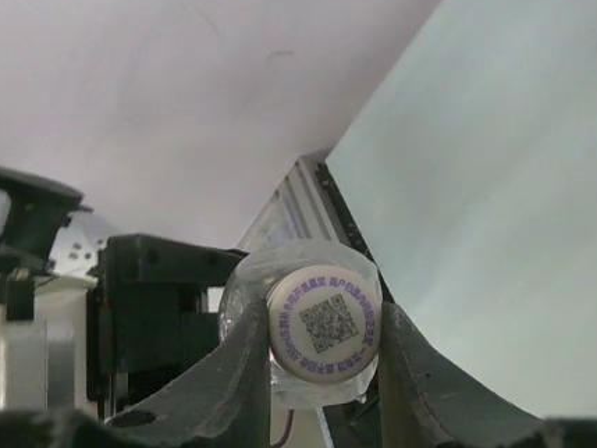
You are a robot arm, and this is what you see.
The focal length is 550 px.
(1) What is the depth value of the spot at pixel (388, 189)?
Solution: 64.7 cm
(2) What is the depth value of the spot at pixel (216, 370)?
Solution: 9.5 cm
(3) What is the depth value of the spot at pixel (265, 137)?
Solution: 80.1 cm
(4) What is the depth value of the spot at pixel (14, 0)?
Solution: 62.1 cm
(5) What is the depth value of the spot at pixel (247, 374)?
Solution: 9.5 cm
(6) What is the depth value of the spot at pixel (210, 411)?
Solution: 7.6 cm
(7) What's the spatial distance between the spot at pixel (216, 370) and the spot at pixel (14, 0)?
Solution: 65.9 cm
(8) I want to know how far the spot at pixel (265, 137) is from the spot at pixel (210, 411).
Solution: 74.2 cm
